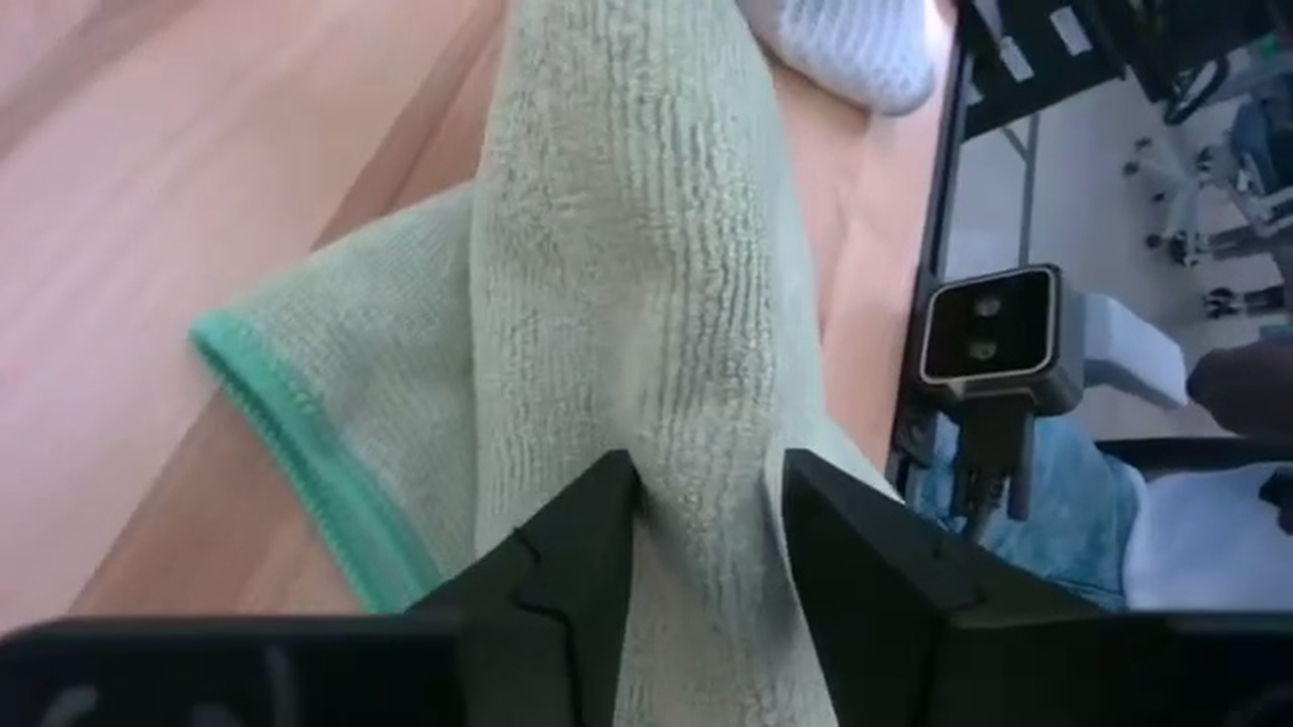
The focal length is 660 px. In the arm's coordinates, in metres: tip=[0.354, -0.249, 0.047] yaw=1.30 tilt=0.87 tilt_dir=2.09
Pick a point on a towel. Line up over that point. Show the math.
Towel: pixel (558, 320)
Where the gripper would land: (712, 483)
Error right in the image ≈ -0.020 m
Error up in the image ≈ 0.029 m
Image right, in the arm's axes = (cos(yaw), sin(yaw)) = (cos(1.30), sin(1.30)) = (0.267, 0.964)
Image up, in the arm's axes = (-sin(yaw), cos(yaw)) = (-0.964, 0.267)
Move = error right × image right + error up × image up = -0.020 × (0.267, 0.964) + 0.029 × (-0.964, 0.267) = (-0.033, -0.012) m
Goal = tip + move = (0.354, -0.249) + (-0.033, -0.012) = (0.321, -0.261) m
Length of the move = √((-0.033)² + (-0.012)²) = 0.035 m
Already lined up (within 0.02 m)? 0.035 ≥ 0.02, so no
